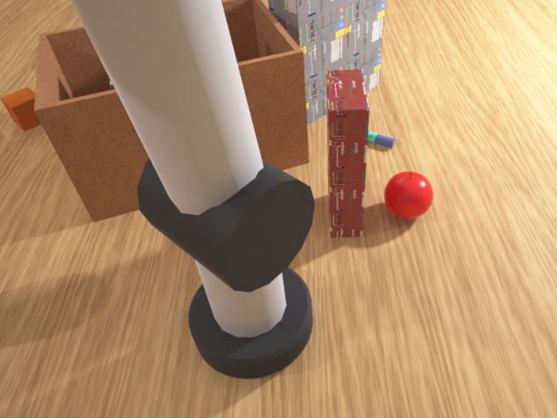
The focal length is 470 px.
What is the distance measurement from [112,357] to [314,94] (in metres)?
0.456

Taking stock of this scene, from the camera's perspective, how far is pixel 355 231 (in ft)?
1.840

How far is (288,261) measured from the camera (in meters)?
0.382

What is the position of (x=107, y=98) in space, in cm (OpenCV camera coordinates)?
(-18.5, -12.0, 52.3)

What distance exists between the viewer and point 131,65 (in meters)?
0.240

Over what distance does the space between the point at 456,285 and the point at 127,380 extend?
353 millimetres

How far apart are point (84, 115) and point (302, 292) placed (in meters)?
0.304

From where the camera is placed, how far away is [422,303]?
1.620 ft

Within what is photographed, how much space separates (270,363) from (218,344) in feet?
0.171

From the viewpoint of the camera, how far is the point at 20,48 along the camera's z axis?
3.350 ft

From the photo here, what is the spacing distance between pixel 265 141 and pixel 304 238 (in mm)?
271

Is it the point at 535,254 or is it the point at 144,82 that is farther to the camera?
the point at 535,254

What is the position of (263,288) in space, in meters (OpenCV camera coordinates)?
(-0.013, 0.068, 0.402)

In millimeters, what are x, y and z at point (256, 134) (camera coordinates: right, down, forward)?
(-28, -97, 615)

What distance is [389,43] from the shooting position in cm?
91.8

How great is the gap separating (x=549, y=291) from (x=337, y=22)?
450 mm

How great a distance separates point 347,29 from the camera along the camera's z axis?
69.0 centimetres

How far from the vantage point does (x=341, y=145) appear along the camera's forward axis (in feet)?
1.546

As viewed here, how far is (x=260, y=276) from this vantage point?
36.0 cm
